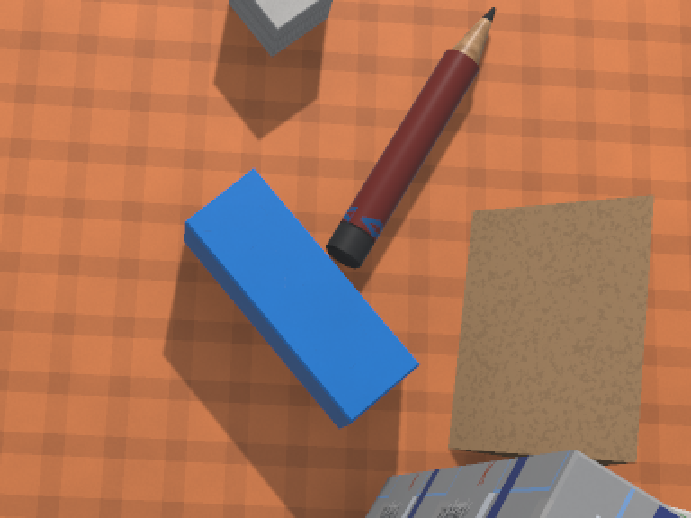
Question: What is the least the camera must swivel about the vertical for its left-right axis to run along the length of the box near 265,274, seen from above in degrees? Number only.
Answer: 49

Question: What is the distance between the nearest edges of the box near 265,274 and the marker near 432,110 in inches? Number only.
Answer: 0.3

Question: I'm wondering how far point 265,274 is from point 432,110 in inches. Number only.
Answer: 3.7

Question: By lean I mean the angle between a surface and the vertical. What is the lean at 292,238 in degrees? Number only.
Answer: 90

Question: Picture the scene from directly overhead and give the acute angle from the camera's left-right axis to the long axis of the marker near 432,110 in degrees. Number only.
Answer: 59

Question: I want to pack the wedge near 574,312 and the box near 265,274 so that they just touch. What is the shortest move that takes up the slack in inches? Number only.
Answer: 0.8

